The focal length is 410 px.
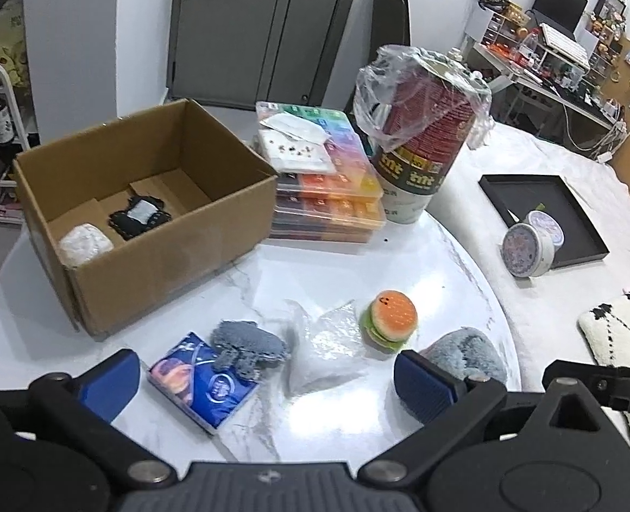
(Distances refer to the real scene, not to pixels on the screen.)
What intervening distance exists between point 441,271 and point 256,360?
10.90 inches

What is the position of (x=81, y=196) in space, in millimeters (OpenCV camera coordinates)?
(-245, -64, 374)

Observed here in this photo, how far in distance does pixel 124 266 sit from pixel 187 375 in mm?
96

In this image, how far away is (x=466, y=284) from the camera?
48.6 centimetres

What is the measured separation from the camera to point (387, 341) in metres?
0.369

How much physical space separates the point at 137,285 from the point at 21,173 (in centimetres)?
14.8

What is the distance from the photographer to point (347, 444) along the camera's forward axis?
0.314m

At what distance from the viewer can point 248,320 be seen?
1.207 ft

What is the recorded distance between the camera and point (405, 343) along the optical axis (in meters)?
0.400

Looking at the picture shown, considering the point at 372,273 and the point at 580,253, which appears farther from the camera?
the point at 580,253

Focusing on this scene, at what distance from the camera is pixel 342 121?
54.5cm

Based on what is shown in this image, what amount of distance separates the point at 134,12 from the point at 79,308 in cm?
98.9

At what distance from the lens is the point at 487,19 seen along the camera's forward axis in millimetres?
1553

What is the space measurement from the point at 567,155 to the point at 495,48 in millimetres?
610

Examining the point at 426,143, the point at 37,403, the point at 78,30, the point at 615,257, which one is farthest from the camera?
the point at 615,257

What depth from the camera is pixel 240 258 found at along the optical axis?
16.24 inches

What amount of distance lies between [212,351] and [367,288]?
0.189m

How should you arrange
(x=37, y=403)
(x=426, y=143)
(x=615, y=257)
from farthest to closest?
(x=615, y=257) → (x=426, y=143) → (x=37, y=403)

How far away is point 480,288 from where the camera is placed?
0.489 metres

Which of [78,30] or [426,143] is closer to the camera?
[426,143]

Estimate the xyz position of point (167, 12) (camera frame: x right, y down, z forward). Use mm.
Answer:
(-593, -1032, 1395)

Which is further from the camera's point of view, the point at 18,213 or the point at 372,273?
the point at 18,213

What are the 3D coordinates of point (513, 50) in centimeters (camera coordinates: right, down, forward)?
(95.7, -94.9, 155.2)
